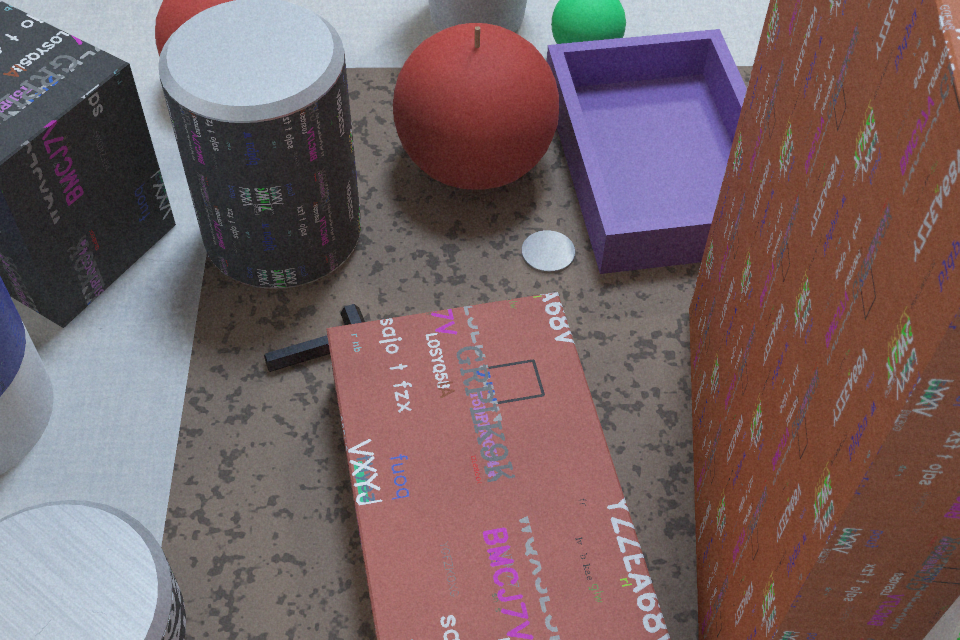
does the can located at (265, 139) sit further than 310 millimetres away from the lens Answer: Yep
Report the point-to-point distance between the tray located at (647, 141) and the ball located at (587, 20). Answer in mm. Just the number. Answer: 71
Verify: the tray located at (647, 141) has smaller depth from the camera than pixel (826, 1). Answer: Nope
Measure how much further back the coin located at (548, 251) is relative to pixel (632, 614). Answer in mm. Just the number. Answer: 147
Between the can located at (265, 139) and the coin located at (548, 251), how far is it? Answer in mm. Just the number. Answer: 152
